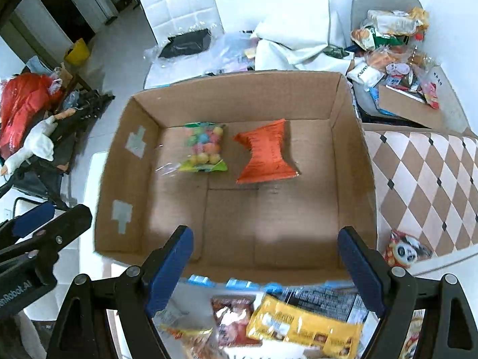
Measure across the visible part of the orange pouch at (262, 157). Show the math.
Real span ≈ 7.3 cm
Endpoints: (255, 129), (268, 181)
Span in pixels = √((268 - 255)² + (181 - 129)²) = 54 px
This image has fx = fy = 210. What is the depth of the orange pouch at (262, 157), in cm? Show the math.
Distance = focal length · real span / span in pixels = 210 · 7.3 / 54 = 28.4 cm
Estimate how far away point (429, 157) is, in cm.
30.0
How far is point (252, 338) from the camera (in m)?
0.238
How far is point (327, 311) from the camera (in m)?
0.226
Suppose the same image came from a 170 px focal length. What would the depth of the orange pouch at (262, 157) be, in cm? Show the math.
Distance = focal length · real span / span in pixels = 170 · 7.3 / 54 = 23.0 cm
